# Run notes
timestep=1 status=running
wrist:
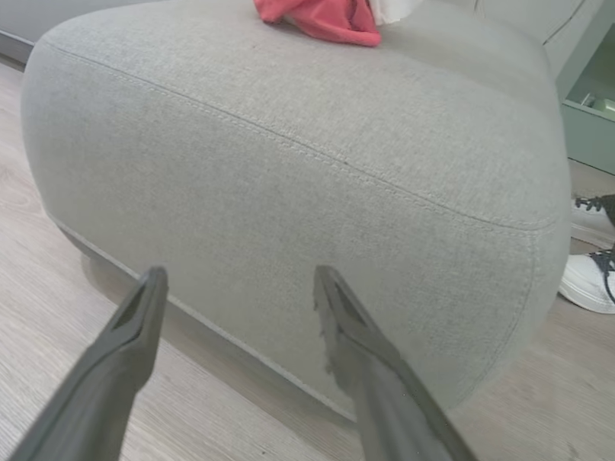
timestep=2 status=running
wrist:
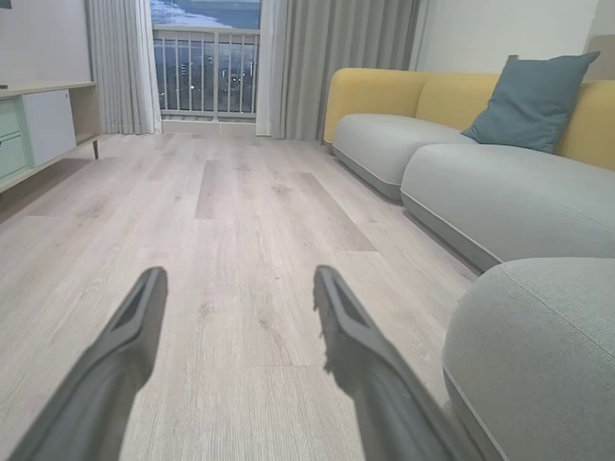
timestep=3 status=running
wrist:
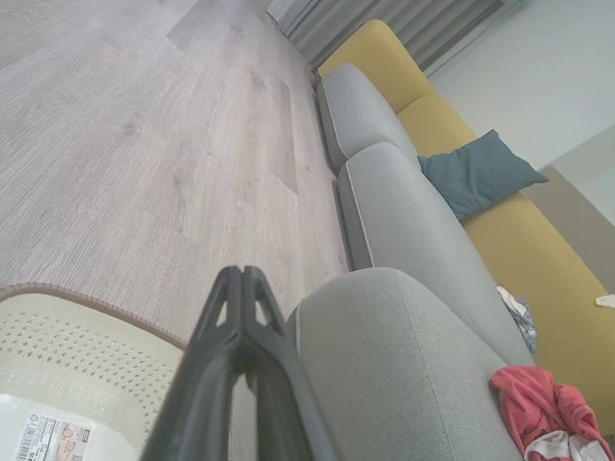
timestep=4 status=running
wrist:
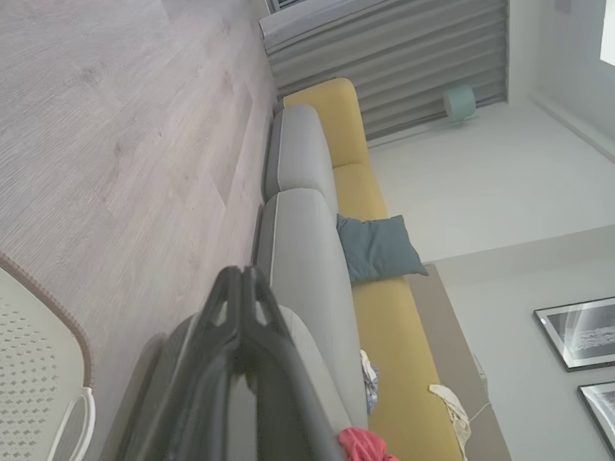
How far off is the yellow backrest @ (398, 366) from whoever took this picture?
Roughly 66.8 inches.

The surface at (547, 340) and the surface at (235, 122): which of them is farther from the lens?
The surface at (547, 340), it's more distant.

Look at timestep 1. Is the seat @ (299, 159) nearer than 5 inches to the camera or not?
no

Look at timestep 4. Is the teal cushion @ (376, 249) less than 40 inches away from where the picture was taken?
no

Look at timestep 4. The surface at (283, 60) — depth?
137.4 inches from the camera.

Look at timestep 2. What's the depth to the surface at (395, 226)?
The camera is 69.0 inches from the surface at (395, 226).

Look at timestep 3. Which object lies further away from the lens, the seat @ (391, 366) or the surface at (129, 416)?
The seat @ (391, 366) is the farther one.

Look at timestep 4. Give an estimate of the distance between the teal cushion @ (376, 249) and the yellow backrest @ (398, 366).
Roughly 25.6 inches.

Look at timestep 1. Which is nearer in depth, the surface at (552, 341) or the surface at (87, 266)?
The closer one is the surface at (87, 266).

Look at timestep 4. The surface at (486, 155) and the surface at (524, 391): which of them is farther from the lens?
That's the surface at (486, 155).

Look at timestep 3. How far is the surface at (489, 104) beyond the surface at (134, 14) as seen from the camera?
Approximately 64.2 inches.

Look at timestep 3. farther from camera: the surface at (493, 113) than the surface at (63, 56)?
yes

